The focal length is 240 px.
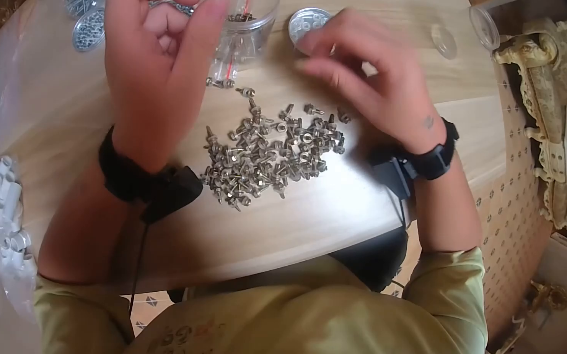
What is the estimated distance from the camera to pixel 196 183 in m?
0.214

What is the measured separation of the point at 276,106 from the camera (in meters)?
0.248

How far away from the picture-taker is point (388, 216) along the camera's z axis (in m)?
0.294

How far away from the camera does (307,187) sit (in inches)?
10.64

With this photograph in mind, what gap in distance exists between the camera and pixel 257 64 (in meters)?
0.236

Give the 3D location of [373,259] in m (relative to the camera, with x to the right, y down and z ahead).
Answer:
(0.169, 0.150, 0.396)

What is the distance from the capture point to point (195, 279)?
0.918 ft

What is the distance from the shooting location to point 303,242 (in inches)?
11.16

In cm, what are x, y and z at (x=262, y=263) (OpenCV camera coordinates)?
(-2.5, 10.8, 28.2)

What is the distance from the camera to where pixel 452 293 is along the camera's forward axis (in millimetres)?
205

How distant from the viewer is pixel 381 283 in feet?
1.386
